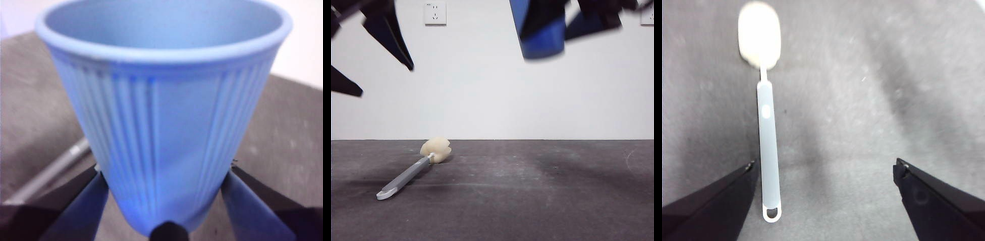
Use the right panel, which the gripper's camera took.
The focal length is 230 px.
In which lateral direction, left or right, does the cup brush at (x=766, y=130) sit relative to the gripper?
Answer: left
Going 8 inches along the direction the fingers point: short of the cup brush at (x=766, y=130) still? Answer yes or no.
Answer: no
